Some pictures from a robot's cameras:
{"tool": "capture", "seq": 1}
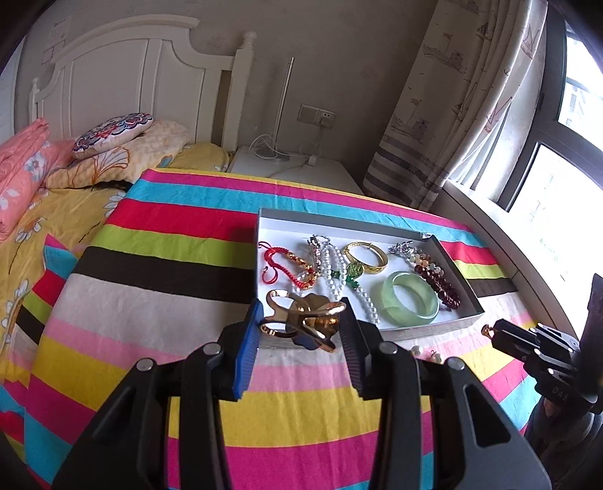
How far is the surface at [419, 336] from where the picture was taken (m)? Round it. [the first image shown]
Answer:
About 0.22 m
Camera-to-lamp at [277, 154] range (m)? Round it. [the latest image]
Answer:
About 0.98 m
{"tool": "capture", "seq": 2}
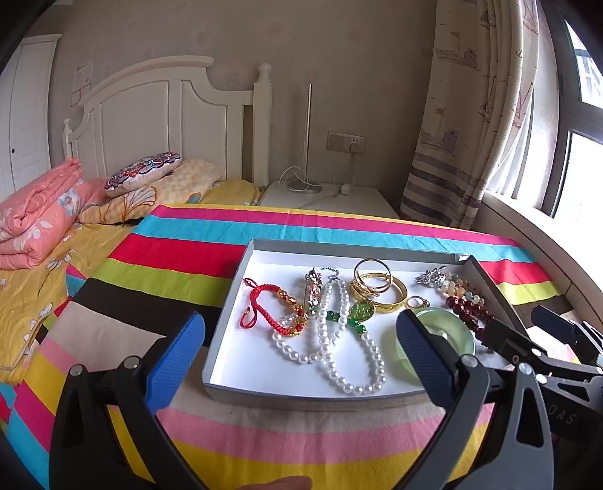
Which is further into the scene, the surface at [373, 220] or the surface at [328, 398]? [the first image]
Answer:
The surface at [373, 220]
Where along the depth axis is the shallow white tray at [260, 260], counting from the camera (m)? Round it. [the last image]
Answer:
About 0.26 m
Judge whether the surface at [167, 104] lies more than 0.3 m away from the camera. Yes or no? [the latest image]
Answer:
Yes
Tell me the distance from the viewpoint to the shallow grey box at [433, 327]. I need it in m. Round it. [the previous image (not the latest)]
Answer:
About 0.21 m
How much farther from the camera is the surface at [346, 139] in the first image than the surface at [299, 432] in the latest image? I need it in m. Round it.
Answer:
0.95 m
